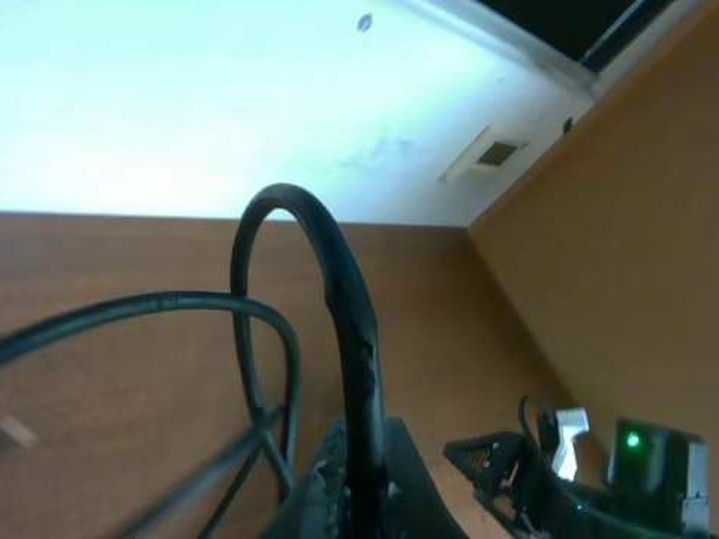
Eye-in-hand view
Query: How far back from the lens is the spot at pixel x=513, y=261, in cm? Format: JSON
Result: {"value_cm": 105.4}
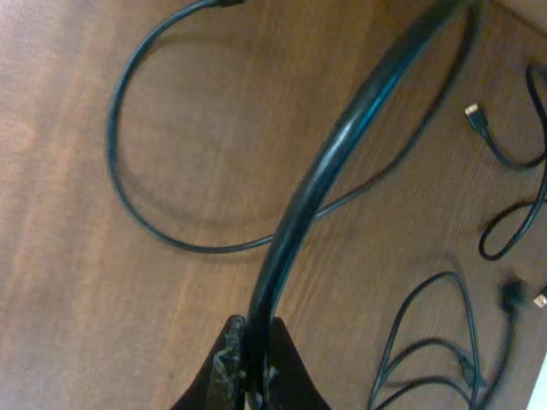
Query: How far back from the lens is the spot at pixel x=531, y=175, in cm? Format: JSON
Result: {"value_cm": 45.9}
